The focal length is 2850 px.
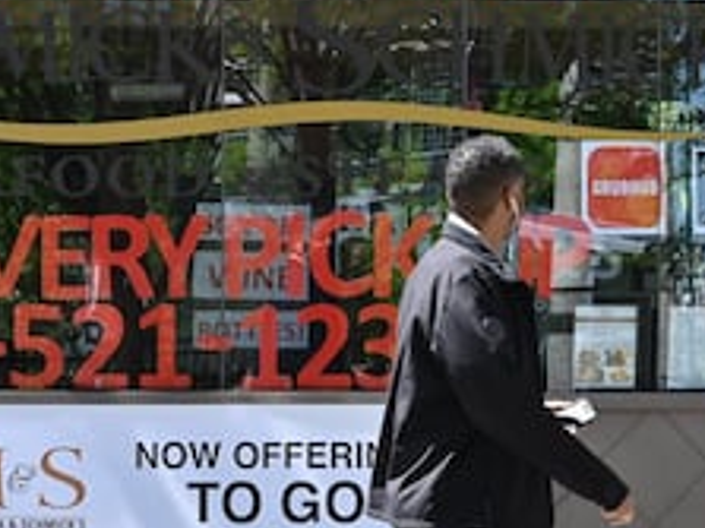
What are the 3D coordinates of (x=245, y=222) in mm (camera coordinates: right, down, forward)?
(-416, -159, 11027)

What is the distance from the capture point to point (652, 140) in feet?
36.7

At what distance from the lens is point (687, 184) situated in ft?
36.7

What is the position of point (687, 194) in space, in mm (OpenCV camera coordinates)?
(1307, -270, 11196)

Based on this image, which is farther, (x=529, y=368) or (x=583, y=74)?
(x=583, y=74)

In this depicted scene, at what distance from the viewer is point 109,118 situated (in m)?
11.0

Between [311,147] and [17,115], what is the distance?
45.0 inches

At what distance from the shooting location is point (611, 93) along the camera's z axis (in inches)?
440

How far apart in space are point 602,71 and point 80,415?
2432 millimetres

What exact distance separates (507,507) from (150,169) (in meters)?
4.03

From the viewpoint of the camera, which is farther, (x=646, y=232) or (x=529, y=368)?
(x=646, y=232)

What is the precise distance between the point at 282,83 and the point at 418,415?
384 cm

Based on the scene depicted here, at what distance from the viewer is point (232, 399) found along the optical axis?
429 inches

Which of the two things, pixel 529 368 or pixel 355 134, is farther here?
pixel 355 134

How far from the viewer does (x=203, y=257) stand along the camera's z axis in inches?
434

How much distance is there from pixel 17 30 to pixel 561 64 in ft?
6.95

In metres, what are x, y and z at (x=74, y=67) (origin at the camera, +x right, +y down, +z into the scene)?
(-1.08, -0.76, 11.02)

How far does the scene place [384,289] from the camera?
11.1m

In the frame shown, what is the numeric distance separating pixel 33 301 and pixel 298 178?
113 cm

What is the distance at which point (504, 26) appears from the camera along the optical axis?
1113cm

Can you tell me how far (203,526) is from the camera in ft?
35.6
